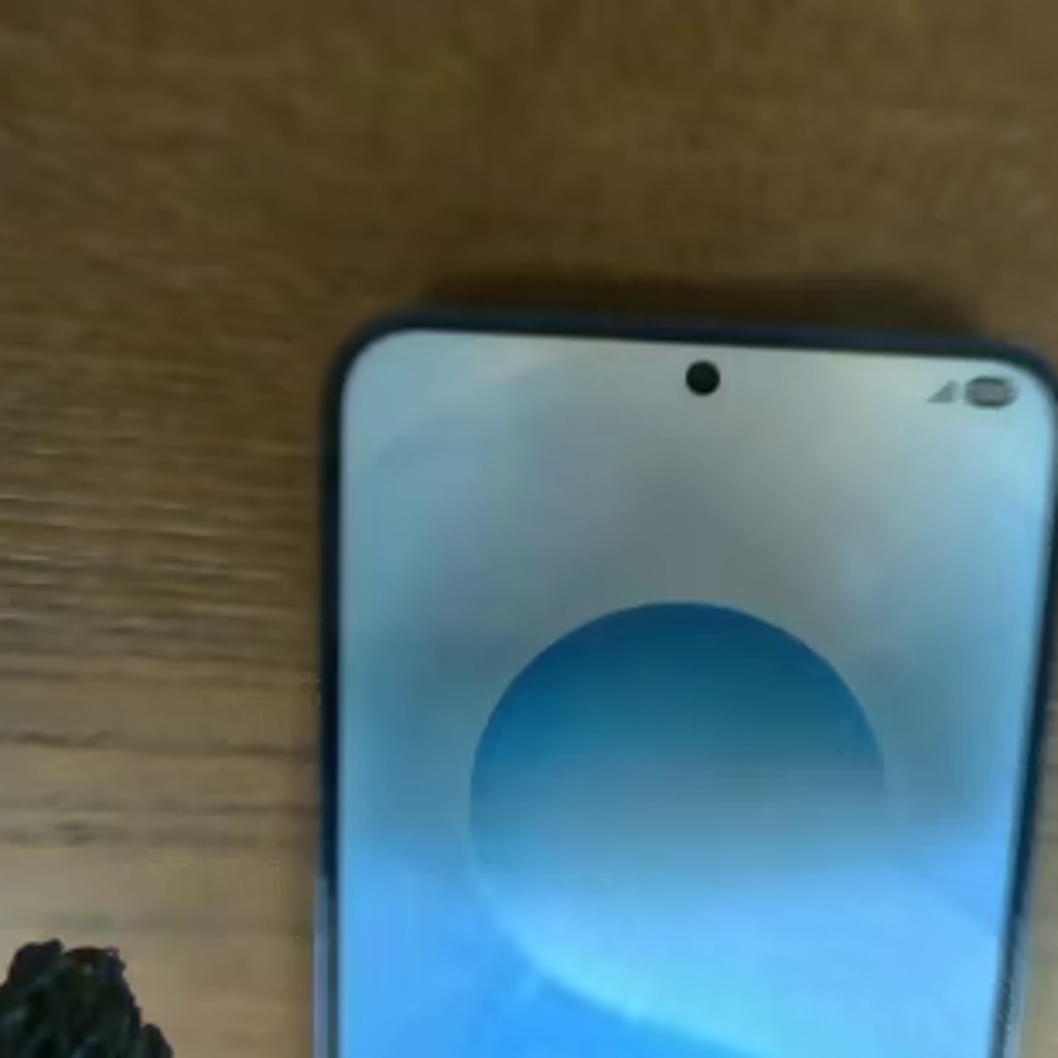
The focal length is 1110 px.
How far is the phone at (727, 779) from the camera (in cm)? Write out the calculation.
Physical size ≈ 7.6 cm
Opposite edges: (326, 771), (1032, 786)
Size in pixels = √((1032 - 326)² + (786 - 771)²) = 706 px
Depth = focal length · physical size / size in pixels = 1110 · 7.6 / 706 = 11.9 cm
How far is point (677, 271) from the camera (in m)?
0.12
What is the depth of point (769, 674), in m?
0.12
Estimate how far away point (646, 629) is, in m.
0.12
